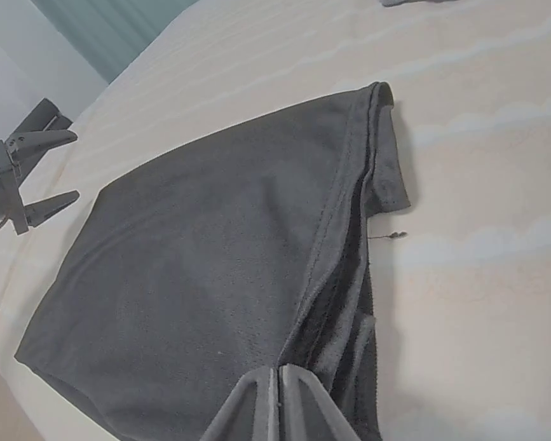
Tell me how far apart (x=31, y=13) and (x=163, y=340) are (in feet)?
9.259

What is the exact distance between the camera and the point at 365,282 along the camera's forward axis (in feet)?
0.447

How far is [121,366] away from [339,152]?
0.170 meters

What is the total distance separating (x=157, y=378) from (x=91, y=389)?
0.172 feet

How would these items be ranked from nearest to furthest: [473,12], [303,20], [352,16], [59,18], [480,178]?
[480,178] → [473,12] → [352,16] → [303,20] → [59,18]

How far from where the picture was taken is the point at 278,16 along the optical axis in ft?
1.531

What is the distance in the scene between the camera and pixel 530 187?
12.8cm

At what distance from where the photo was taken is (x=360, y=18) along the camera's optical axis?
312mm

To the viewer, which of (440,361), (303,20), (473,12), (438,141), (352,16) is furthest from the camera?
(303,20)

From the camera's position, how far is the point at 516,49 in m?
0.174

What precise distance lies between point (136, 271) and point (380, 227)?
0.516 feet

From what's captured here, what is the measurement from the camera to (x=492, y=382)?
0.318ft

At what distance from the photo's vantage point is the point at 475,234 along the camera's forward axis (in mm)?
133

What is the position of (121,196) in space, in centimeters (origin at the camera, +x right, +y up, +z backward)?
(-14.9, 2.3, -30.0)

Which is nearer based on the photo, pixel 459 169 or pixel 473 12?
pixel 459 169

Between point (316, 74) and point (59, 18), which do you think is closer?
point (316, 74)

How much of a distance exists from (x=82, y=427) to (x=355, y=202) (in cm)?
21.7

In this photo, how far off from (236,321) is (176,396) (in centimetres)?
4.5

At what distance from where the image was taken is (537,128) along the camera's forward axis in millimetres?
140

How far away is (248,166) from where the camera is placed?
0.214 metres

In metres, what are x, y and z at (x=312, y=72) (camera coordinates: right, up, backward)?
(0.036, 0.139, -0.291)

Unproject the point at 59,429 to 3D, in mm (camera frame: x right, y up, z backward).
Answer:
(-153, -151, -186)
